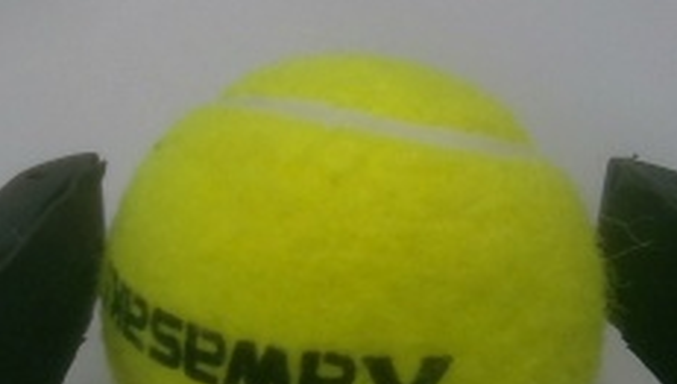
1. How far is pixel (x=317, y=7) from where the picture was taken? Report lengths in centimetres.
The depth is 18.3 centimetres.
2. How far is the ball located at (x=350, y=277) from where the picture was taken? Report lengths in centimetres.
The depth is 5.9 centimetres.
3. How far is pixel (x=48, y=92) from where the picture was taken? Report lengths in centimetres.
The depth is 16.2 centimetres.
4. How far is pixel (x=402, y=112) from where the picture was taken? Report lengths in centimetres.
The depth is 6.4 centimetres.
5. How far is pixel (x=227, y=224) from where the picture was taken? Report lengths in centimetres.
The depth is 6.1 centimetres.
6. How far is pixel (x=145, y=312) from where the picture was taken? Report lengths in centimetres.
The depth is 6.4 centimetres.
